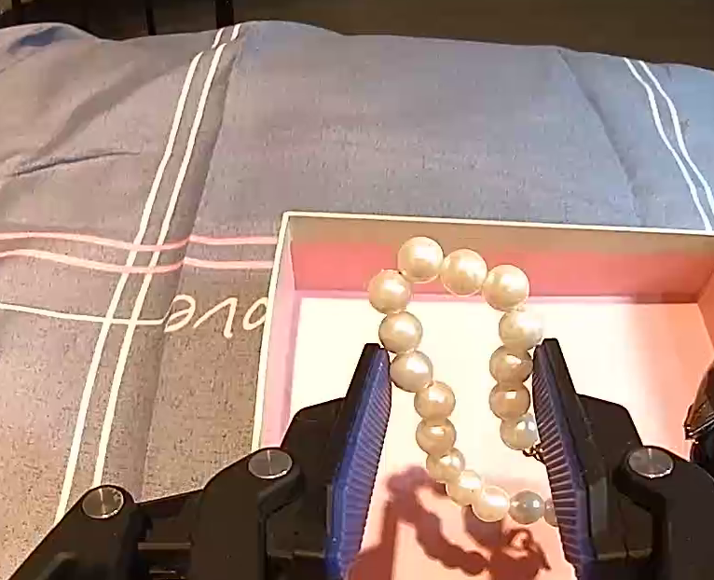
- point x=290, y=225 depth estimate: 21.6 centimetres
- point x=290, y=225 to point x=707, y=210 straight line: 24.3 centimetres
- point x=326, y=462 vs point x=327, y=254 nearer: point x=326, y=462
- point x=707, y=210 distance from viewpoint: 28.9 centimetres
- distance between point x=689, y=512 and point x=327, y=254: 18.2 centimetres
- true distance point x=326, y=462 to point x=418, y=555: 12.2 centimetres
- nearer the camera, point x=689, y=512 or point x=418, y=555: point x=689, y=512
